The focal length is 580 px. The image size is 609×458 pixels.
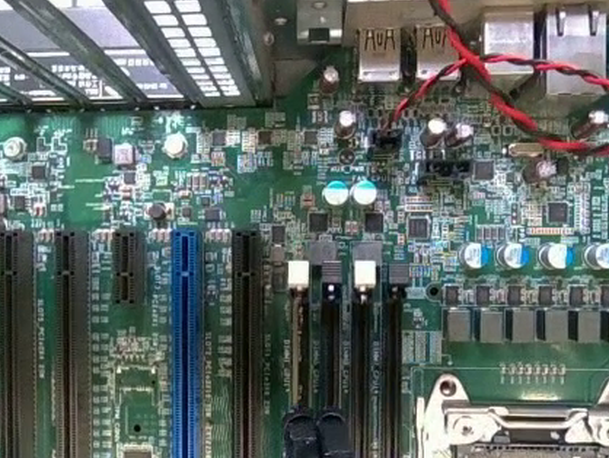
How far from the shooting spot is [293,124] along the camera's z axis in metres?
0.201

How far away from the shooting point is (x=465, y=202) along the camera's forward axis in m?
0.198

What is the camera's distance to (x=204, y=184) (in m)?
0.199

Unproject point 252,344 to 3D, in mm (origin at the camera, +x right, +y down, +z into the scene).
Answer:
(-17, 39, 188)

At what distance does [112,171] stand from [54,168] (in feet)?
0.070

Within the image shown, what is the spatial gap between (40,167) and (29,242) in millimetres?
27

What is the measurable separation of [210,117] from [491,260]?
0.353ft

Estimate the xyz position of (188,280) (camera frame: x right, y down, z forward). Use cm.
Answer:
(-3.9, 1.7, 18.9)

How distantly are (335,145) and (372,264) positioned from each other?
4.6 cm

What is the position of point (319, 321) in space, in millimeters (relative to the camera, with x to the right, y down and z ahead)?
(5, 32, 194)

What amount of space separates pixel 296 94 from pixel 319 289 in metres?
0.068

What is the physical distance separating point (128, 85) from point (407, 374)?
13.1 cm

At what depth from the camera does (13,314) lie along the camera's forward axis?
188 mm

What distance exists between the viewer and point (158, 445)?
0.639ft

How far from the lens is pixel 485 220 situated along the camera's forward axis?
0.197 m

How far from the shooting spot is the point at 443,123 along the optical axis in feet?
0.615

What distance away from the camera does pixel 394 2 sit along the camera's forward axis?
16.7 centimetres

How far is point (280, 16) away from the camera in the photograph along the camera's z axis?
177mm
